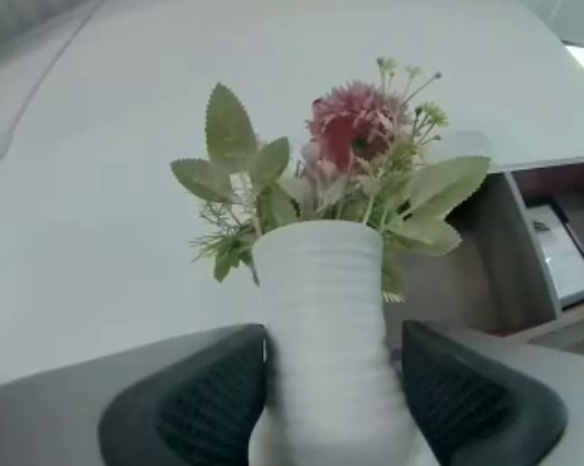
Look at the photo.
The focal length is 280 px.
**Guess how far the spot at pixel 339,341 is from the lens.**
It's 9.0 centimeters away.

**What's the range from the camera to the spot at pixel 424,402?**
Roughly 7.6 centimeters from the viewpoint.

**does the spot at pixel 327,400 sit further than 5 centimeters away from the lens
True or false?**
True

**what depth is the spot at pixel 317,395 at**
8.6 centimeters or so.

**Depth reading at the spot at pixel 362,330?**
The spot at pixel 362,330 sits about 9.3 centimeters away.

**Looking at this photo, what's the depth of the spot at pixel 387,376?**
The spot at pixel 387,376 sits about 9.0 centimeters away.

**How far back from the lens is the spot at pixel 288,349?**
It's about 9.4 centimeters away.

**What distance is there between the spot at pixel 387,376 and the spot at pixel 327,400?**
roughly 2.3 centimeters

